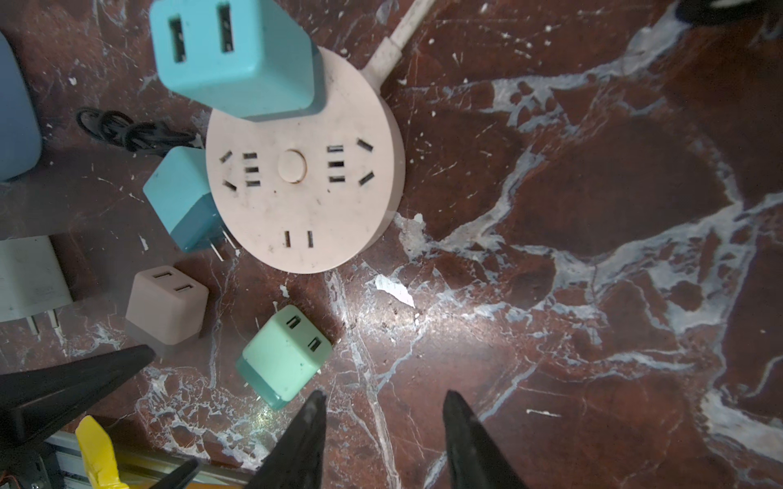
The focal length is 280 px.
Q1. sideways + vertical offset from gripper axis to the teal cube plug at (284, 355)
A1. left 58 millimetres, then down 36 millimetres

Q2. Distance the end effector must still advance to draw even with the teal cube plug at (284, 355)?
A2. roughly 54 millimetres

